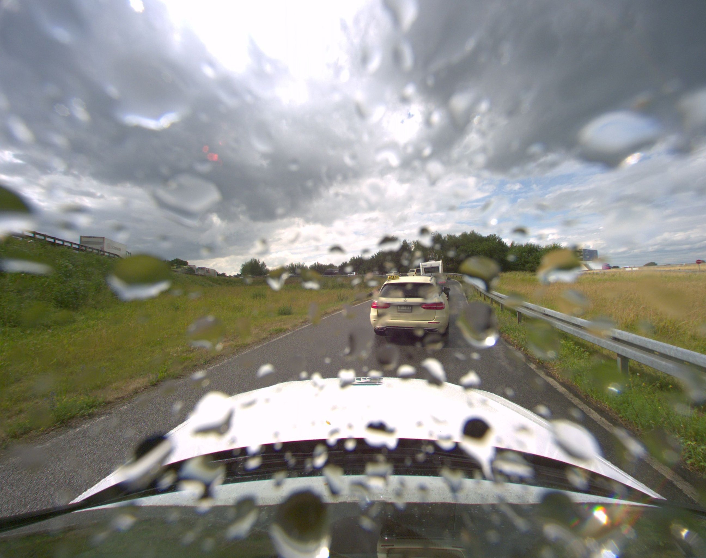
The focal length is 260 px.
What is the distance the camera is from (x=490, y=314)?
7.81 meters

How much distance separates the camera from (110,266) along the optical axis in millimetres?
26626

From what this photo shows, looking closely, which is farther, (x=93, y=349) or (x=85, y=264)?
(x=85, y=264)

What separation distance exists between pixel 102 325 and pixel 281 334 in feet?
21.5

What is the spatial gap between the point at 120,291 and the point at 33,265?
3.87 meters

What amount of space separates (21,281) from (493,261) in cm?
6586

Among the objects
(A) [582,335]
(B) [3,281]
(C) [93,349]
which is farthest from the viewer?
(B) [3,281]

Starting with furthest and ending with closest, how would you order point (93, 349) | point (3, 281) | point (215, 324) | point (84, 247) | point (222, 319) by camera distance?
point (84, 247) > point (3, 281) > point (222, 319) > point (215, 324) > point (93, 349)

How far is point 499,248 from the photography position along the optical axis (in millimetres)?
58985

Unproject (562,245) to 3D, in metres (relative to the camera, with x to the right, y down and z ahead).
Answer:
(47.00, -7.18, 60.76)

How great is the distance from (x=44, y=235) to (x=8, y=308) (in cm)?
2533

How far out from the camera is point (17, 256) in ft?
41.0

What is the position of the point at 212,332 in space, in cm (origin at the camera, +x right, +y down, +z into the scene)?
(-447, 166, 810)

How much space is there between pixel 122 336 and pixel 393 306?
7221mm

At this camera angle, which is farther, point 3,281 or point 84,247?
point 84,247

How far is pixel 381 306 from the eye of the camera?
5902mm

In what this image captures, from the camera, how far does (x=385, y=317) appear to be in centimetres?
587

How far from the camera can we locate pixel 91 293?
1408 centimetres

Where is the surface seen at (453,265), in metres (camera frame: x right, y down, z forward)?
(23.19, -2.80, 64.20)

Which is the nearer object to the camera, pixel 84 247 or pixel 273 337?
pixel 273 337

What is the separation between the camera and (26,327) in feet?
24.4

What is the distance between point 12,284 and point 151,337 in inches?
266

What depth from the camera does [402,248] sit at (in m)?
77.4
